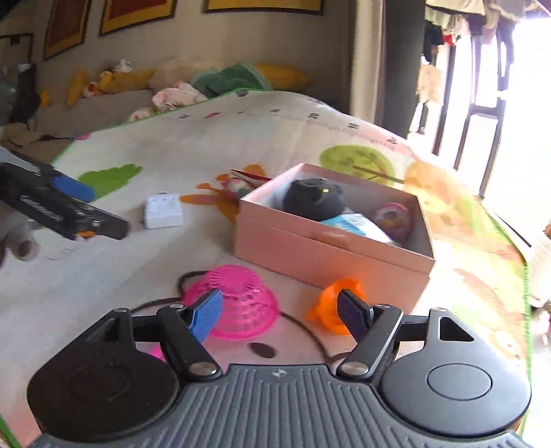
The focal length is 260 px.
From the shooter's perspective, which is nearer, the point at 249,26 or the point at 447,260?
the point at 447,260

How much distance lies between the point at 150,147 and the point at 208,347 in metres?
0.553

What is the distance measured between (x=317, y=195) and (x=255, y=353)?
0.175m

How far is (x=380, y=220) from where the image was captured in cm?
34.7

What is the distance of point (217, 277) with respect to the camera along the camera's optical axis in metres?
0.203

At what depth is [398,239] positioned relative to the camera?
0.338m

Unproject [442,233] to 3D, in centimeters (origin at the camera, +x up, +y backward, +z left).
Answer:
(-0.1, -41.9, -30.9)

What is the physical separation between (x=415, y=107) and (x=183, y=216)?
3.745 feet

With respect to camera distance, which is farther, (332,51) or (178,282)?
(332,51)

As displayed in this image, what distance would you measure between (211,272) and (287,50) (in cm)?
139.8

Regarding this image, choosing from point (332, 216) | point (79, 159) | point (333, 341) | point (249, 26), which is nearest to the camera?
point (333, 341)

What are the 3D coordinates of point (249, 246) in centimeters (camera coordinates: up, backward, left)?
(-1.4, -26.9, 3.2)

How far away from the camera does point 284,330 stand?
0.204m

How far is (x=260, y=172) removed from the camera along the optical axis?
0.498 m

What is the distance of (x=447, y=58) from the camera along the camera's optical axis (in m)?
2.399

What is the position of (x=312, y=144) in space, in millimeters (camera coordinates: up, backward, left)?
(192, -532, -71)

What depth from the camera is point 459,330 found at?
0.223ft

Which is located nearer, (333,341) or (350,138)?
(333,341)

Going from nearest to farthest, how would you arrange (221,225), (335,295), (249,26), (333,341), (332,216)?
(333,341) < (335,295) < (332,216) < (221,225) < (249,26)

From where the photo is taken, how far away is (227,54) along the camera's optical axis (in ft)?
3.905

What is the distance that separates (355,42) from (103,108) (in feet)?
4.887

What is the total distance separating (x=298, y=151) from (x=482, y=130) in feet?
9.554

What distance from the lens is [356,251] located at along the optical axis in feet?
0.728
